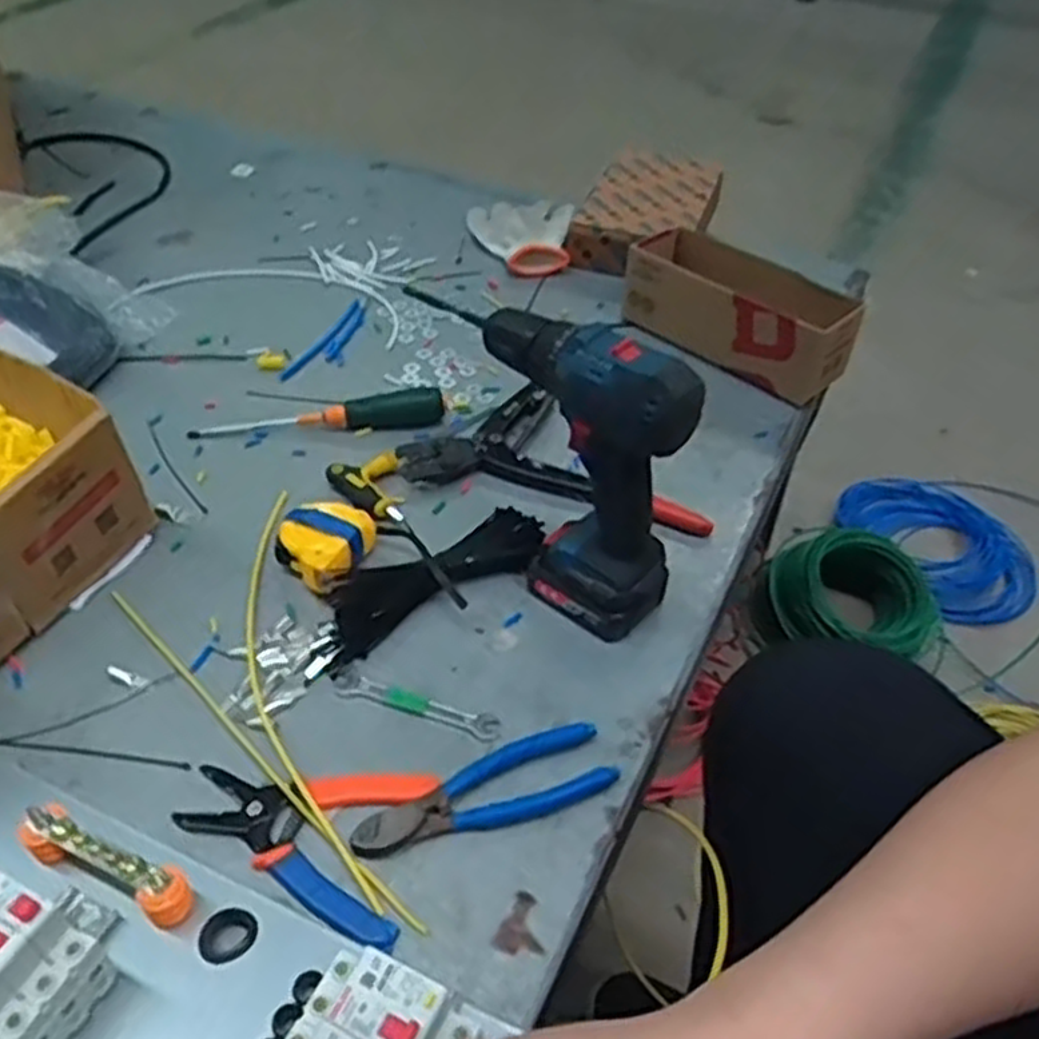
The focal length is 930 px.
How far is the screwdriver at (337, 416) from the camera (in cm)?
83.6
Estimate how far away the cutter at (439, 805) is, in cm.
56.7
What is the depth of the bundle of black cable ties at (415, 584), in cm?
69.2
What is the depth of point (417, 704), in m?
0.62
